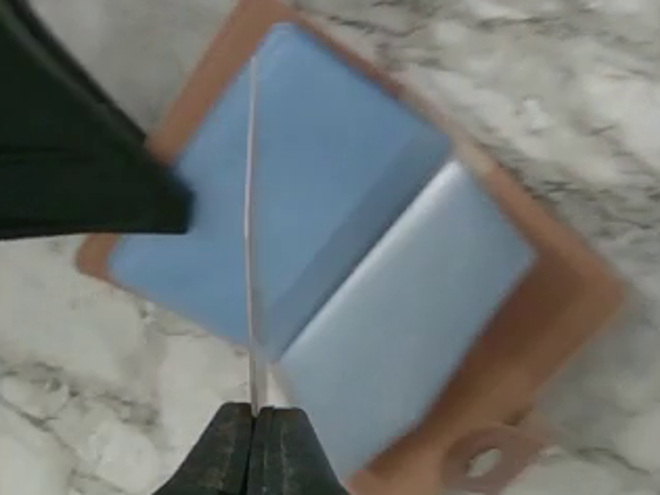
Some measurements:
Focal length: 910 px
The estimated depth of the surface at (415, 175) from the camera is 26.4cm.
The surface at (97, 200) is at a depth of 26.4cm.
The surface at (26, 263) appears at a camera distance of 37.3cm.
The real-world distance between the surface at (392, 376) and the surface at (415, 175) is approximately 5.9cm.
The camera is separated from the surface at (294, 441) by 11.9cm.
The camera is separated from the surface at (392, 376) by 26.9cm.
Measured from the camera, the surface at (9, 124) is 24.8cm away.
